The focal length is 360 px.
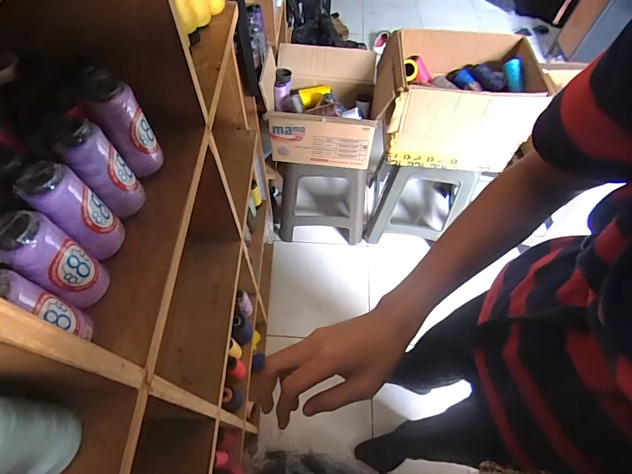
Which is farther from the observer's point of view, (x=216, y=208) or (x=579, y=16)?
(x=579, y=16)

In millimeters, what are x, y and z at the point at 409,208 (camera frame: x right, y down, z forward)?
(427, -133, 1649)

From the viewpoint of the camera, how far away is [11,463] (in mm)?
237

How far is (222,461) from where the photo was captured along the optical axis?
813 mm

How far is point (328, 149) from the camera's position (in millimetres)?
1077

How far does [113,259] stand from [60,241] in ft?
0.254

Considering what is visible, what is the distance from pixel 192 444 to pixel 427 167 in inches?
36.96

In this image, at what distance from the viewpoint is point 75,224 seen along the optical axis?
327mm

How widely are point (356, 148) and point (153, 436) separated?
0.841 metres

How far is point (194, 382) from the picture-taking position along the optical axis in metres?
0.604

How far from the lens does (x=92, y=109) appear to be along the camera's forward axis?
1.155 ft

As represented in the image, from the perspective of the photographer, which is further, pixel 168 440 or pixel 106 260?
pixel 168 440

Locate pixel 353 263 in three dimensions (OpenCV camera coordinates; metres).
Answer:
(0.160, 0.113, 1.563)

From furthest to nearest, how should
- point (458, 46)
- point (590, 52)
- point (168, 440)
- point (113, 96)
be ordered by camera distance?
1. point (590, 52)
2. point (458, 46)
3. point (168, 440)
4. point (113, 96)

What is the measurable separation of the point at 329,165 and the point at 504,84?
54.4 centimetres

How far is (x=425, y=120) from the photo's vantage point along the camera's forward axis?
973 mm

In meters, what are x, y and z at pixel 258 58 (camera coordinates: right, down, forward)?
(-0.156, -0.487, 0.972)

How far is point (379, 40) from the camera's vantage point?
2229 millimetres

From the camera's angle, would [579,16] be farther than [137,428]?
Yes

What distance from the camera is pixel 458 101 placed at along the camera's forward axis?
922mm

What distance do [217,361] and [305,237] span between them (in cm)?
91.5

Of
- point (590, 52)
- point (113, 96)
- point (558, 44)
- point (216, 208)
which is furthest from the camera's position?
point (558, 44)

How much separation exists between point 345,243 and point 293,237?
222 millimetres
